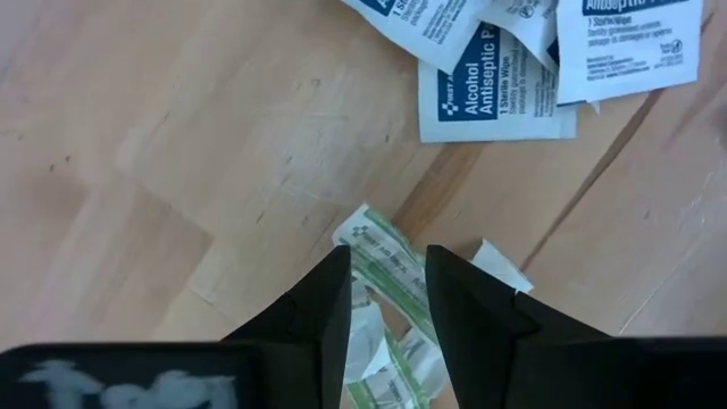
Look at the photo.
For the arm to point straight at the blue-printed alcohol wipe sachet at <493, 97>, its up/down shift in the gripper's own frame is forty-six millimetres up.
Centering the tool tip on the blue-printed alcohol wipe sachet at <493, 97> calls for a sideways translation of thirty millimetres to the right.
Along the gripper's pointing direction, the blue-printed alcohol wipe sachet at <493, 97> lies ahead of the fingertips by twenty-three millimetres.
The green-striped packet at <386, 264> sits one hundred nineteen millimetres from the camera.
